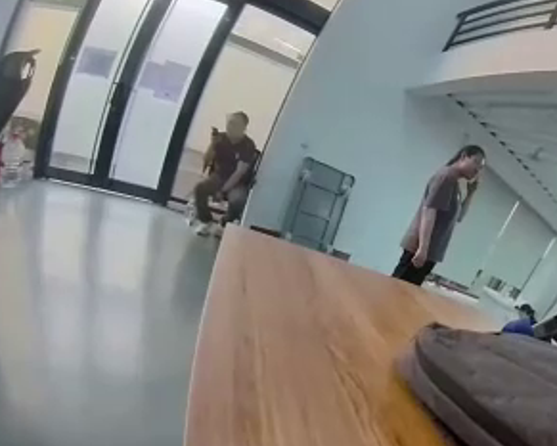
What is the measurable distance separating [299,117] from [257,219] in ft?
4.151

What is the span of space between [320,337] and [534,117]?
3661 mm

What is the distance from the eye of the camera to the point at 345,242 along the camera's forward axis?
12.585ft

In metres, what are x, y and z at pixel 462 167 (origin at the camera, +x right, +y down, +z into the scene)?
(1.157, -0.450, 1.741)

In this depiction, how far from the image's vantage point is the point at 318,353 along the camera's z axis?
312 millimetres

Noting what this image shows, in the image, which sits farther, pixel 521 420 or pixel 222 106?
pixel 222 106

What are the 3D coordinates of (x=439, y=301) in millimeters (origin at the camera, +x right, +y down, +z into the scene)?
(459, 211, 735)

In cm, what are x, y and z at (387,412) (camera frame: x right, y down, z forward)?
(9.8, 18.5, 23.0)

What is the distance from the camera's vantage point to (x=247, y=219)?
374.5 cm

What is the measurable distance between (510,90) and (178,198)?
3929 millimetres

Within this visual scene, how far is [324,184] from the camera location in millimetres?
3610

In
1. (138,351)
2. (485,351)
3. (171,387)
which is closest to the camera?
(485,351)

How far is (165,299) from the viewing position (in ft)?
6.308

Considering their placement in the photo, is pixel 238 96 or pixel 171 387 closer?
pixel 171 387

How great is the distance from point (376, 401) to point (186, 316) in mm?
1717

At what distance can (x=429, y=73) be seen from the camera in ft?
10.407

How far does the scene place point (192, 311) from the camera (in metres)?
1.884

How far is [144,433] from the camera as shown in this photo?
0.916m

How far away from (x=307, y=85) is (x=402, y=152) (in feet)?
4.669

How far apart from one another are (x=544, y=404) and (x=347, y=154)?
373.1 centimetres

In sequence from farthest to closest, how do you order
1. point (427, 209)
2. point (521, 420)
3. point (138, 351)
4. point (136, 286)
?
point (136, 286)
point (427, 209)
point (138, 351)
point (521, 420)

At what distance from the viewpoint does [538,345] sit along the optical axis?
208mm

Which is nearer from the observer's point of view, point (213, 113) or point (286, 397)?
point (286, 397)
